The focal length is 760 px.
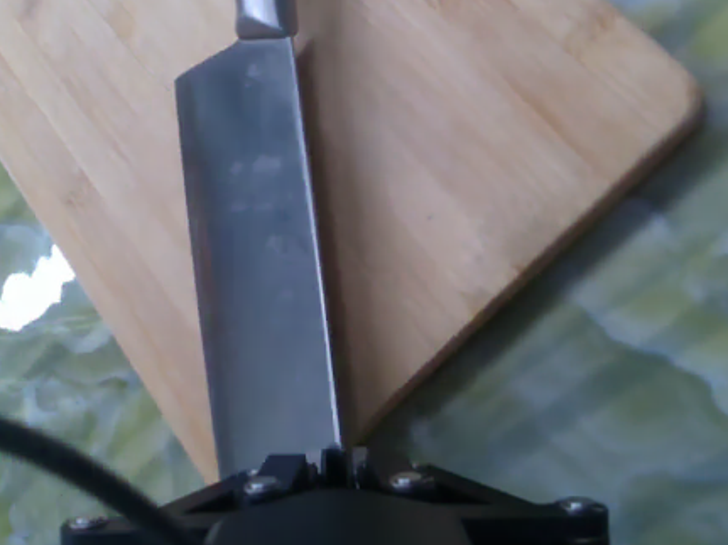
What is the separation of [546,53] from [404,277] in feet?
0.298

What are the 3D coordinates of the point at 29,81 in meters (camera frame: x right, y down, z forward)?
(-0.164, -0.094, 0.372)

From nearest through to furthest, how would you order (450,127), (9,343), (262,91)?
(262,91) → (450,127) → (9,343)

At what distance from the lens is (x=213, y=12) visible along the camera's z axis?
12.53 inches

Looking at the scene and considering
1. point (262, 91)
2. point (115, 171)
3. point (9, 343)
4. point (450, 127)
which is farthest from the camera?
point (9, 343)

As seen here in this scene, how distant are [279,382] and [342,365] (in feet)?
0.165

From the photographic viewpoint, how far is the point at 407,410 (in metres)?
0.295

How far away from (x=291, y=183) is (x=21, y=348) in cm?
23.5

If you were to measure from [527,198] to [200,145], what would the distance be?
11.3 centimetres

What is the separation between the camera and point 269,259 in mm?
246

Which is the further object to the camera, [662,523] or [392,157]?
[392,157]

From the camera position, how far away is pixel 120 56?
343 millimetres

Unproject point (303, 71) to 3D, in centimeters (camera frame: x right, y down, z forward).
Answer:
(-2.4, -7.9, 29.8)

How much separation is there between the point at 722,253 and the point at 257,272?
148 millimetres

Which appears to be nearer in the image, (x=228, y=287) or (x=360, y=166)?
(x=228, y=287)

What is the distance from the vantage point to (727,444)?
244mm

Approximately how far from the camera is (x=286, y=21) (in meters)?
0.246

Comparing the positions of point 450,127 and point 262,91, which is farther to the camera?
point 450,127

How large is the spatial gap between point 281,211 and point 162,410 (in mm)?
132

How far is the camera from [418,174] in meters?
0.275

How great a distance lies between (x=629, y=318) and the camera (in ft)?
0.844

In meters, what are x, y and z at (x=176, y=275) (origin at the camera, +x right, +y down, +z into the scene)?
(-0.081, 0.001, 0.328)

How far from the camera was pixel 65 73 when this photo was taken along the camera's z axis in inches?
14.19
